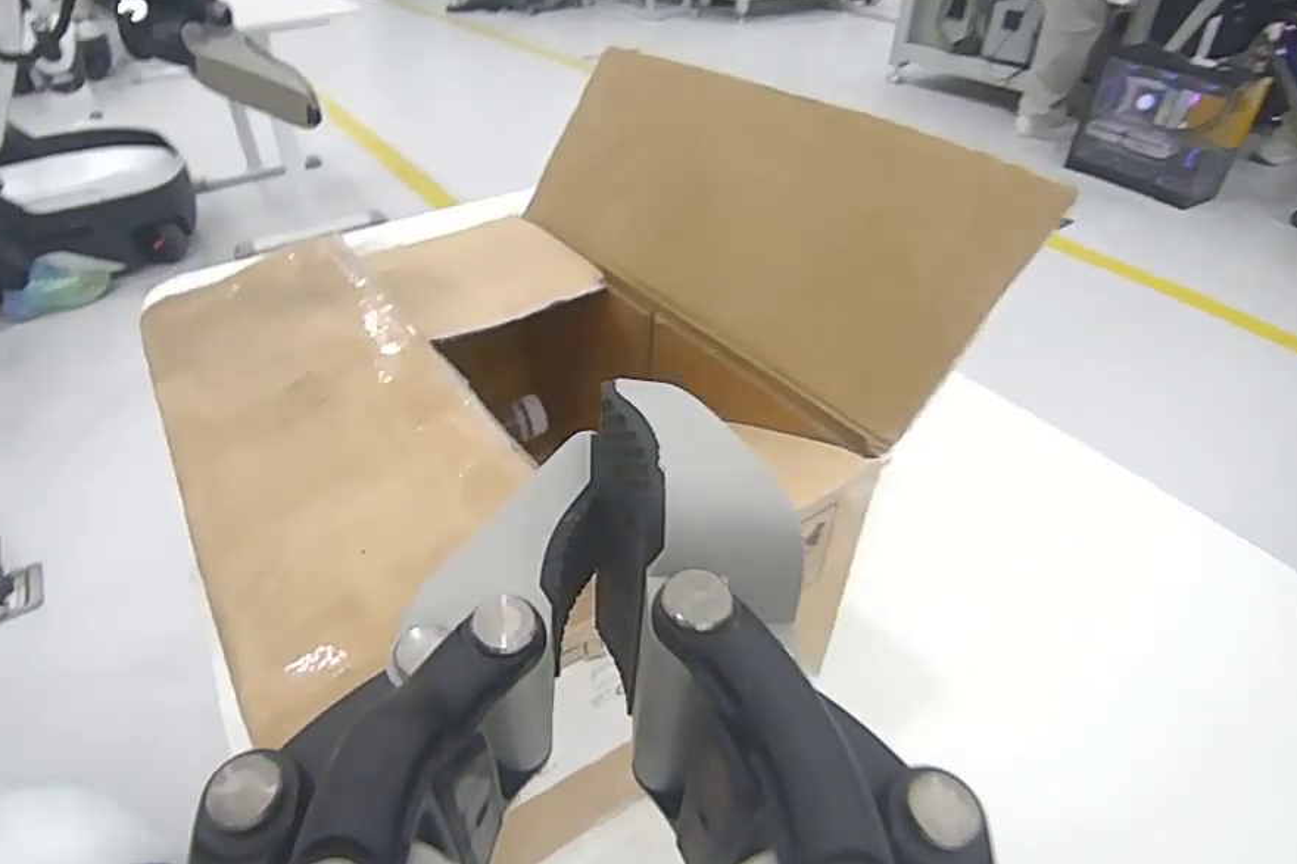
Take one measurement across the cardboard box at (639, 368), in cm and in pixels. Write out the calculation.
True size ≈ 33.7 cm
Endpoints: (168, 437), (982, 319)
Size in pixels = √((982 - 168)² + (437 - 319)²) = 823 px
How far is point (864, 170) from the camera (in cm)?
30.3
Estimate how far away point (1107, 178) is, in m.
2.475
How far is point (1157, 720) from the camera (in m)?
0.354
